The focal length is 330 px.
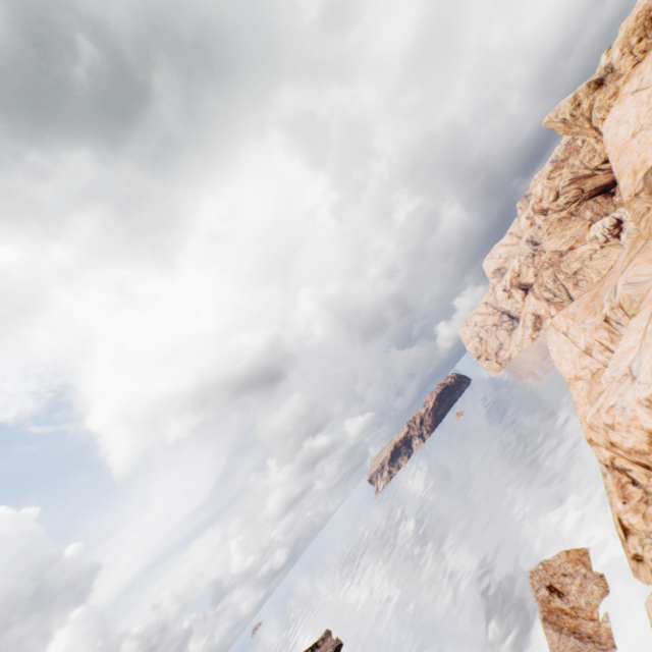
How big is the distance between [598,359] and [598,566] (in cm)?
2322

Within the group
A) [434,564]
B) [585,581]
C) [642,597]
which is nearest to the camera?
[642,597]

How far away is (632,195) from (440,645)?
206 ft

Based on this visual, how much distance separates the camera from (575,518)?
43.3 meters

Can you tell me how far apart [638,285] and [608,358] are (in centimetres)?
1149

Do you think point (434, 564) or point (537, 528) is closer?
point (537, 528)

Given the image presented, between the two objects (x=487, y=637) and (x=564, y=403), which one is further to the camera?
(x=564, y=403)

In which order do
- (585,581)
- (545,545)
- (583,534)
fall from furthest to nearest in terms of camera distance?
(545,545) > (583,534) > (585,581)

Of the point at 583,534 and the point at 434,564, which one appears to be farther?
the point at 434,564

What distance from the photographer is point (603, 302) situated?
2583cm

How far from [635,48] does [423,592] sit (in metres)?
129

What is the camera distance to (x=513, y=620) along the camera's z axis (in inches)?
1571

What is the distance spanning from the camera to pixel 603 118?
7788cm

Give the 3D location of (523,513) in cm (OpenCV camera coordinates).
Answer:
(3294, 3140, 5447)

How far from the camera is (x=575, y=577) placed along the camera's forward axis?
35750 millimetres

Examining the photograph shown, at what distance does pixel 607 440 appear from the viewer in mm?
14461

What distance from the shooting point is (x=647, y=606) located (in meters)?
22.3

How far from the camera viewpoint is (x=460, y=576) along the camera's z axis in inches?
2260

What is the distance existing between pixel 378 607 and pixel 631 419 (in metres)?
93.2

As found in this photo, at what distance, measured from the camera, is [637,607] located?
28859 mm

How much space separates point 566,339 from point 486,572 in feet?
135

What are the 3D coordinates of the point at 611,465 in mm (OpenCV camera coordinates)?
(30406, 14796, 34688)

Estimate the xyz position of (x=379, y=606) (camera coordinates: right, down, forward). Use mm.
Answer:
(13002, 68229, 79250)
